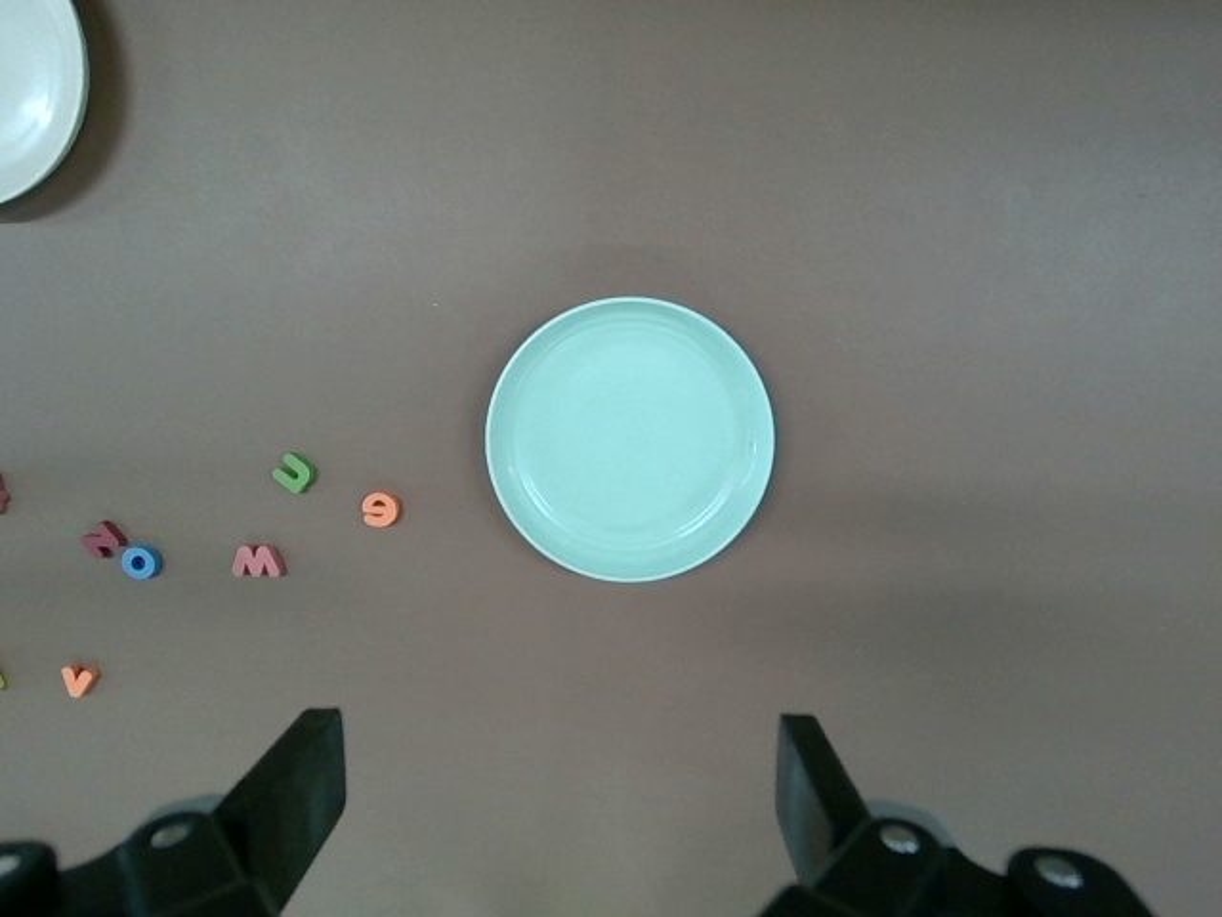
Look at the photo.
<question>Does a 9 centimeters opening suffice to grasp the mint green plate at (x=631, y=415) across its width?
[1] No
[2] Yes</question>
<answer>[1]</answer>
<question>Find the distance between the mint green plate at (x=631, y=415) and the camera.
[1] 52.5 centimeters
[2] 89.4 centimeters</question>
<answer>[1]</answer>
